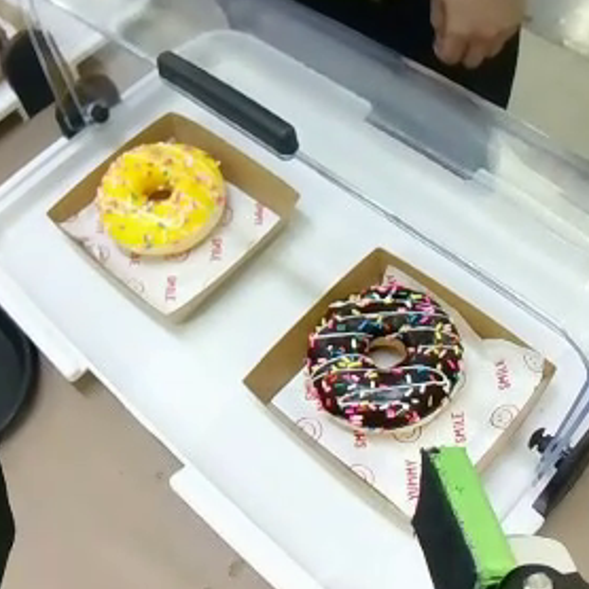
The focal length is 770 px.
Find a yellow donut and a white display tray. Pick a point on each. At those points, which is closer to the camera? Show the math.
Yellow donut: pixel (164, 193), depth ≈ 56.4 cm
White display tray: pixel (318, 539), depth ≈ 41.6 cm
Compare the depths: 41.6 < 56.4
Closer to the camera: white display tray
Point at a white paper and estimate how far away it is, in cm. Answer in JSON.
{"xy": [503, 373], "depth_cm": 44.3}
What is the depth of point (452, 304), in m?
0.471
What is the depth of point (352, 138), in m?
0.578
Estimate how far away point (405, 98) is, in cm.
55.4
